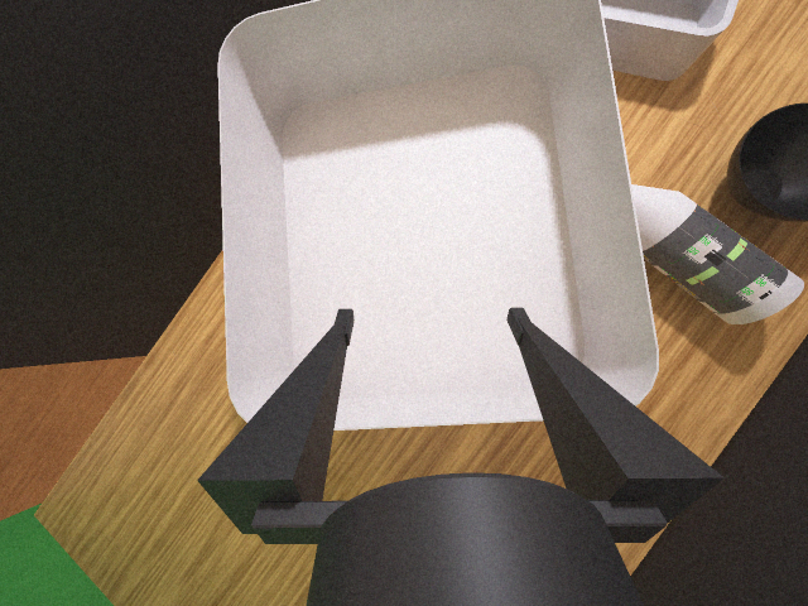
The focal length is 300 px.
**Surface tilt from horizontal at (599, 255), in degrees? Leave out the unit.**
90

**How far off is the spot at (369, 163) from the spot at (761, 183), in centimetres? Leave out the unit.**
41.6

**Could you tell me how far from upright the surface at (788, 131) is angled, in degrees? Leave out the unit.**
34

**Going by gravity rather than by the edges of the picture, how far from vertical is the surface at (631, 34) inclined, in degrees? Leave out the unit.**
0

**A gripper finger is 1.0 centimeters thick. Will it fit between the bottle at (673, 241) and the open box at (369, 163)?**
yep

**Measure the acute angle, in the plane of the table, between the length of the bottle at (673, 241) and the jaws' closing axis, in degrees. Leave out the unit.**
44

